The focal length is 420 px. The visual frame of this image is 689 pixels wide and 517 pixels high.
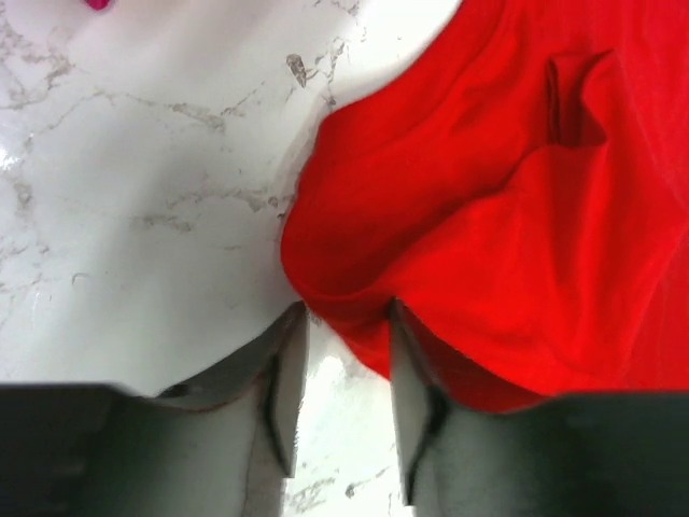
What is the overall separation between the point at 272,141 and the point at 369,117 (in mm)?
38

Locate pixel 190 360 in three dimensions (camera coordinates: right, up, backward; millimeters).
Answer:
(-51, -32, -134)

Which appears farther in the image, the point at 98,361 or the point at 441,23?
the point at 441,23

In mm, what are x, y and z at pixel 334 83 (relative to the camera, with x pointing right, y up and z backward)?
(-6, 63, -150)

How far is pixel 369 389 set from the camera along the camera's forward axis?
0.177 meters

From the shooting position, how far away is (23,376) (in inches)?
4.35

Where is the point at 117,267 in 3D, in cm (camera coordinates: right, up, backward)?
(-6.6, -0.2, -12.0)

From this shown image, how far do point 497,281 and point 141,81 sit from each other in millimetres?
153

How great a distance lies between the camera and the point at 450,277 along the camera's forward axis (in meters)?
0.170

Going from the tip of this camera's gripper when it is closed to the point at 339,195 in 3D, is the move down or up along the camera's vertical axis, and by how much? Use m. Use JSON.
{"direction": "up", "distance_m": 0.042}

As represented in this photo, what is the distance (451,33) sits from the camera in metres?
0.172

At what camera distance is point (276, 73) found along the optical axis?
13.8 cm

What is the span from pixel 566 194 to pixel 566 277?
0.040m

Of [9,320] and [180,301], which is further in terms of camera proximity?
[180,301]

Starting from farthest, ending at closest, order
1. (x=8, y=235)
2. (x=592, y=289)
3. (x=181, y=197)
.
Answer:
(x=592, y=289) → (x=181, y=197) → (x=8, y=235)

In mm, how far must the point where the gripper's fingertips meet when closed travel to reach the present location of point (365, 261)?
21

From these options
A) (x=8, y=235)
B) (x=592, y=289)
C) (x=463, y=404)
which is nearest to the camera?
(x=463, y=404)

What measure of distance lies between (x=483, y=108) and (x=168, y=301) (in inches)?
5.74

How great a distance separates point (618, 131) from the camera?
0.208 metres

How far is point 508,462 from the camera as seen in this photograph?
0.047m

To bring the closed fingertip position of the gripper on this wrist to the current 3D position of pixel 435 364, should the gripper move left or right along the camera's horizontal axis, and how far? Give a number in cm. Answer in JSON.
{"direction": "right", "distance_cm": 2.0}

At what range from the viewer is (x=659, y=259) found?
0.218 m

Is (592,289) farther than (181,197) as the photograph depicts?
Yes

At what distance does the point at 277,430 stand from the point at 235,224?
2.76 inches

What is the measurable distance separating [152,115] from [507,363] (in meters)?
0.173

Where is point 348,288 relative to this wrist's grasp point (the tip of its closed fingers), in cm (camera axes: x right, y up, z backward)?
(0.1, 0.8, -0.4)

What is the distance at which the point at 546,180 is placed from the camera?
19.7 cm
